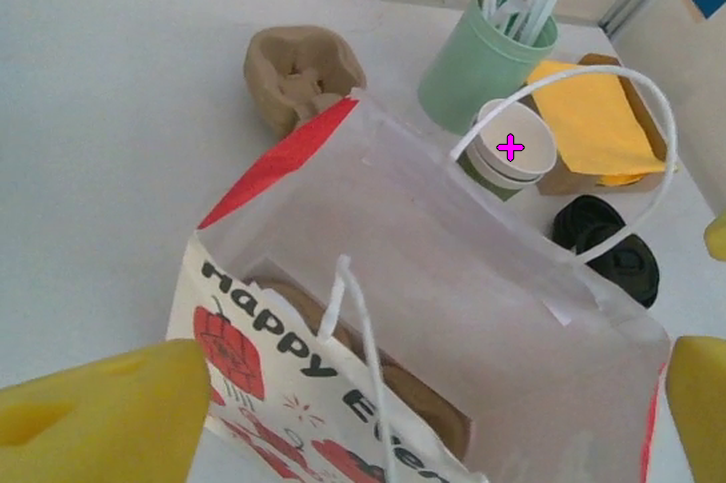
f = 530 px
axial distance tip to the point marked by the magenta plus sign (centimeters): 39
